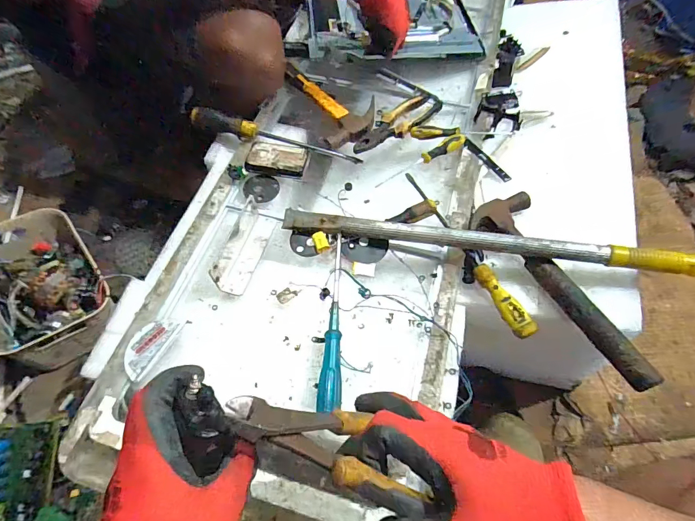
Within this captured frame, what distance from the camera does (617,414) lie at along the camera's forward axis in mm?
701

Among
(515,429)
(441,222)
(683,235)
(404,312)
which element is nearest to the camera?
(404,312)

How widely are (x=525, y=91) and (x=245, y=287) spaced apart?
0.631 m

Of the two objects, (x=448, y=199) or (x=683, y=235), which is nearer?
(x=448, y=199)

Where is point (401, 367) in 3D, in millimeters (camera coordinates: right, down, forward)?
(67, 133, 481)

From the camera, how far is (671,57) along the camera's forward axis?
1.228 metres

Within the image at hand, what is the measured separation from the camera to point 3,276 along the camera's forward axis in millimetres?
733

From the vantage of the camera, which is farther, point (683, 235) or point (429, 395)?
point (683, 235)

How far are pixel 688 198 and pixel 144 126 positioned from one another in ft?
4.679

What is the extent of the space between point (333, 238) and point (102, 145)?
0.732 metres

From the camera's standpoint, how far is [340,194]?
24.22 inches

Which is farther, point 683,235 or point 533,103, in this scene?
point 683,235

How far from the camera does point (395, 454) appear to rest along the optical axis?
245mm

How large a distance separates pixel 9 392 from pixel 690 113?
1.723 metres

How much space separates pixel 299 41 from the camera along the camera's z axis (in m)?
0.850

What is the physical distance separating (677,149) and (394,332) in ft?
3.658

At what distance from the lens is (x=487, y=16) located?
88.1 centimetres

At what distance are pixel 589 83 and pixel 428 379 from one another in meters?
0.635

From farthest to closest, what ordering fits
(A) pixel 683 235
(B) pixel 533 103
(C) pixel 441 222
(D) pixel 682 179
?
(D) pixel 682 179, (A) pixel 683 235, (B) pixel 533 103, (C) pixel 441 222

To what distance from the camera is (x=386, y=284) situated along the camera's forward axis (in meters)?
0.530

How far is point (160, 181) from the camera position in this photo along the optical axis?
959 mm

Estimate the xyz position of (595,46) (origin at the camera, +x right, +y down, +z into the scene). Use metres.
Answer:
(0.483, -0.416, 0.753)

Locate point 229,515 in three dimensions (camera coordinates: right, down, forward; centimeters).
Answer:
(-7.6, 16.4, 24.8)
